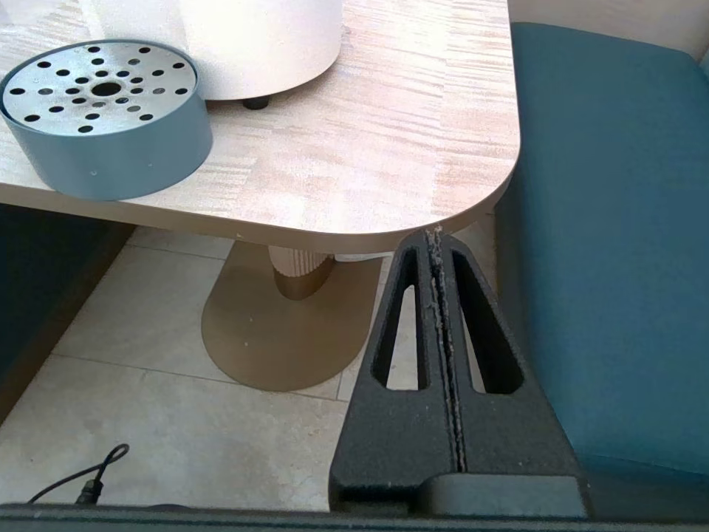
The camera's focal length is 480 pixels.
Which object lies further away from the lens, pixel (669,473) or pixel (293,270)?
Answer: pixel (293,270)
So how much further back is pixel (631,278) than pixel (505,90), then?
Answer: ~24.5 centimetres
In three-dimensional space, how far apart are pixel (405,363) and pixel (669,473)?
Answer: ~61.1 centimetres
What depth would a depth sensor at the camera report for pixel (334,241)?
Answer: ~32.0 centimetres
